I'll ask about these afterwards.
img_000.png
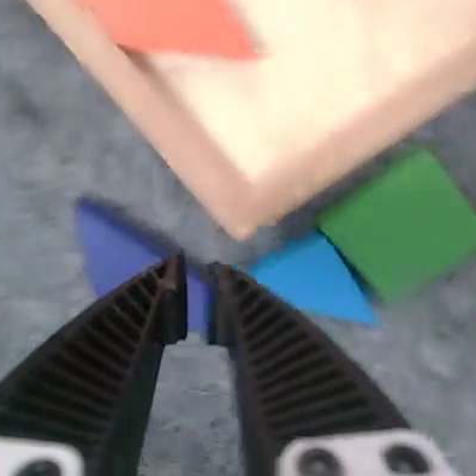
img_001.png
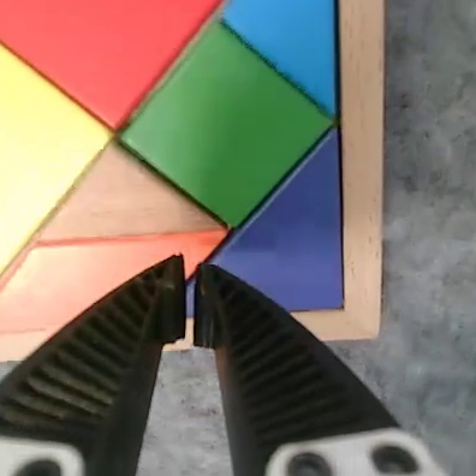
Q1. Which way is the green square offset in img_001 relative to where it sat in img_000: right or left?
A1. Left

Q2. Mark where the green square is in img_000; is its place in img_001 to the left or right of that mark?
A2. Left

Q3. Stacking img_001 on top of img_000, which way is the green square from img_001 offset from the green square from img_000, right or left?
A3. Left

